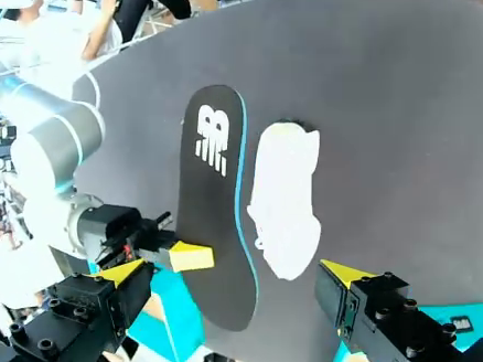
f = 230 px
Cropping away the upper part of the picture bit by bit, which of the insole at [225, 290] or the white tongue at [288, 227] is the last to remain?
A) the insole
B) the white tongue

A

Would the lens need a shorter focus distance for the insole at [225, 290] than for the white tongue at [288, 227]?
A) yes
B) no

A

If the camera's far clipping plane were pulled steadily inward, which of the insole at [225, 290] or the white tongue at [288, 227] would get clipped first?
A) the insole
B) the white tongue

B

